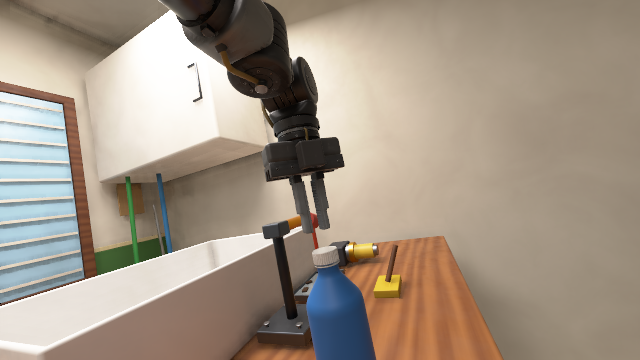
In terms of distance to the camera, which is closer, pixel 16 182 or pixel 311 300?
pixel 311 300

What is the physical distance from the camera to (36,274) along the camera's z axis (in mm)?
1317

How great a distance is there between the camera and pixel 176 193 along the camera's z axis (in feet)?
6.768

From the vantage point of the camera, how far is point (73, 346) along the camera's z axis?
301 millimetres

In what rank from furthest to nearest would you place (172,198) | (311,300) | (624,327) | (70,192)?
(172,198)
(70,192)
(624,327)
(311,300)

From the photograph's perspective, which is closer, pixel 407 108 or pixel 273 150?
pixel 273 150

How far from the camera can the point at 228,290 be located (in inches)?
21.22

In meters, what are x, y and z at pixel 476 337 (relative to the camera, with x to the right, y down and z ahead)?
(0.291, 0.293, 0.427)

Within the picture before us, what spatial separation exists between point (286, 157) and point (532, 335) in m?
1.553

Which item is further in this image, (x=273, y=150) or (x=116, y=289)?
(x=116, y=289)

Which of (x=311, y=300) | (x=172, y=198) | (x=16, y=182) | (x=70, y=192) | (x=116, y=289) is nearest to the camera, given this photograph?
(x=311, y=300)

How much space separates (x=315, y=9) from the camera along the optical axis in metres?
1.526

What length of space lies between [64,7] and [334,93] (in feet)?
6.582

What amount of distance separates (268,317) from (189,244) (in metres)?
1.701

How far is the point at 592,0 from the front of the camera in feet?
3.341

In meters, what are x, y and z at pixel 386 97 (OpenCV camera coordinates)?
(0.393, -0.488, 1.359)

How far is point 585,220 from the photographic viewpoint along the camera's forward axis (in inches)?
40.79

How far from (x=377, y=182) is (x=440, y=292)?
0.824 meters

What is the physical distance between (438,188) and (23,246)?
2346 mm

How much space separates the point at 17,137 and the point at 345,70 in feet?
6.575

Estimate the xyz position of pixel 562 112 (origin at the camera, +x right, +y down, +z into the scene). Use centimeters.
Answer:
(112.0, -31.2, 106.1)

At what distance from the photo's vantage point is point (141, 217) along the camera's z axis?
6.349 ft

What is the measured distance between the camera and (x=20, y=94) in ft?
4.589
